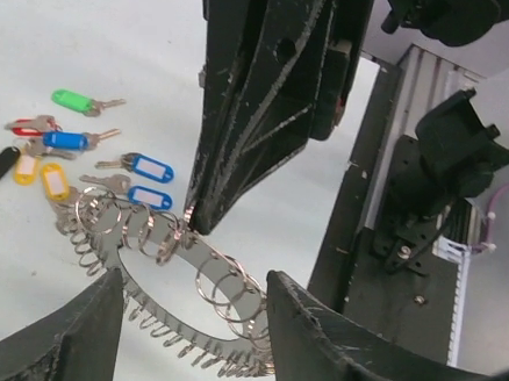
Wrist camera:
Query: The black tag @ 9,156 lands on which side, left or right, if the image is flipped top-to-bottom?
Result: left
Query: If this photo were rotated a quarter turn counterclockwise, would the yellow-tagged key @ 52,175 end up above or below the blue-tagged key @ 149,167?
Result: below
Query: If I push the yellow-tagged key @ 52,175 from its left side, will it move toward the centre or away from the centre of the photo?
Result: toward the centre
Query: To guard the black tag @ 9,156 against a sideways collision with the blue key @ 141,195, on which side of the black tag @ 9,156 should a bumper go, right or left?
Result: right
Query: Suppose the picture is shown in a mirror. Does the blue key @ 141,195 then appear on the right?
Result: yes
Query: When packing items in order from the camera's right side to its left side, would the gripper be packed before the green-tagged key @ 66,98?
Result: yes
